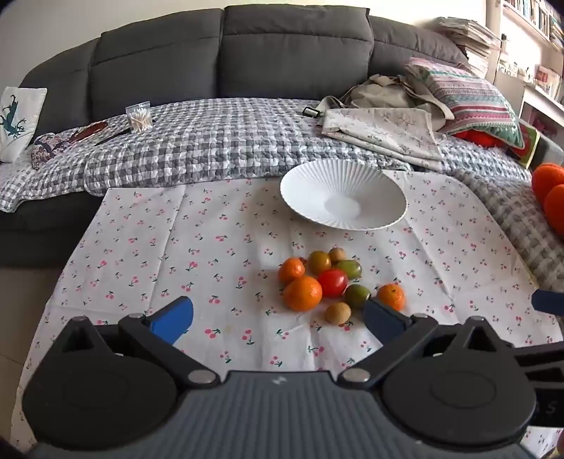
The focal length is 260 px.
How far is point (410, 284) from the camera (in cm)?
32.5
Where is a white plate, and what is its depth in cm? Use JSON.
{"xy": [335, 193], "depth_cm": 47.6}
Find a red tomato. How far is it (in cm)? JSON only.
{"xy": [333, 279], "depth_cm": 30.7}
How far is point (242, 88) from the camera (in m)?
0.85
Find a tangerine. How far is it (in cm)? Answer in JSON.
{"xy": [302, 293], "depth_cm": 28.6}
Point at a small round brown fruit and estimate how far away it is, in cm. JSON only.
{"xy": [337, 313], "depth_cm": 27.9}
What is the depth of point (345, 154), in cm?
53.0
